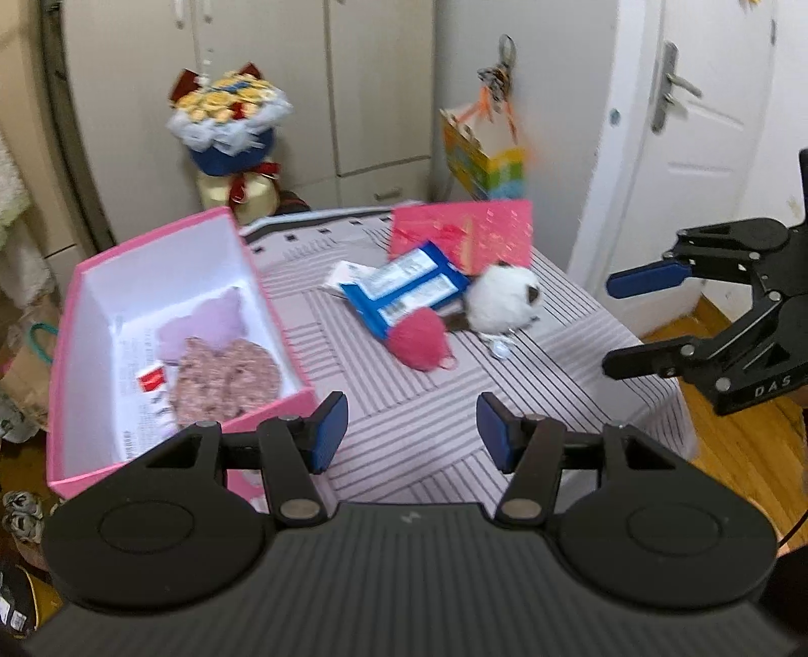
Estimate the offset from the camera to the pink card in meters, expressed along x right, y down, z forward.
0.073, -0.094, 0.440
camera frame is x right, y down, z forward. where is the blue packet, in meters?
-0.004, -0.026, 0.409
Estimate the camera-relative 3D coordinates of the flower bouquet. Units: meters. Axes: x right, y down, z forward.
-0.351, -0.361, 0.611
